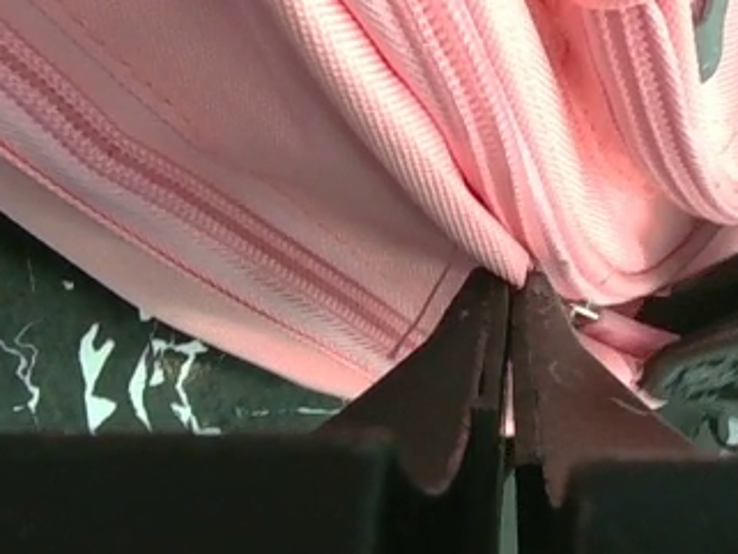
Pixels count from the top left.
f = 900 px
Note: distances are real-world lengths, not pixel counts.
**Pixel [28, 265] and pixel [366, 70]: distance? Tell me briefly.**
The distance from pixel [28, 265] to pixel [366, 70] is 0.113 m.

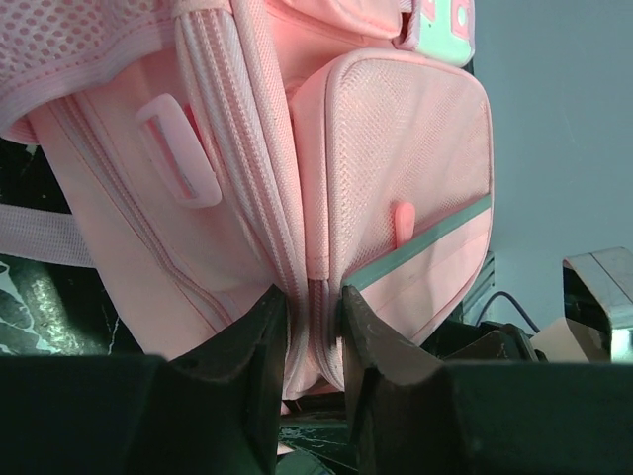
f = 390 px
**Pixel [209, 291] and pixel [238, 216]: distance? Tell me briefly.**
The distance from pixel [209, 291] to pixel [238, 216] is 0.051 m.

